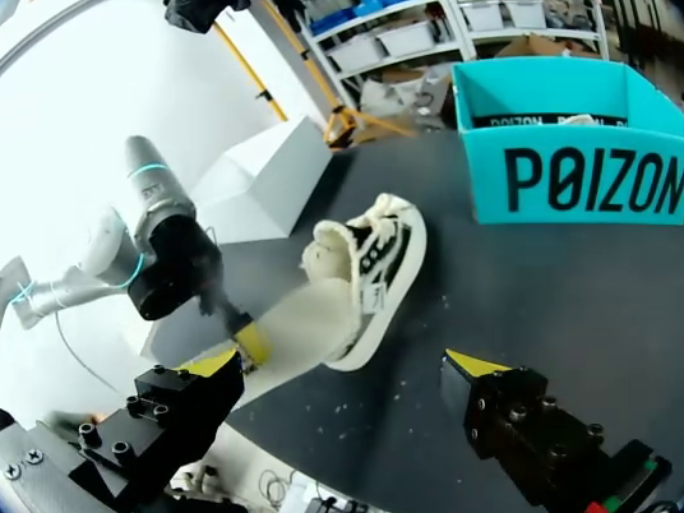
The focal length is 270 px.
The distance between the camera and the spot at <408, 132> comes out to 1877 millimetres.
Along the camera's viewing axis, the spot at <336, 318> is 289 millimetres out.
From where the picture was taken, the spot at <414, 412> is about 253 millimetres away.
The depth of the spot at <449, 467> is 196 millimetres.
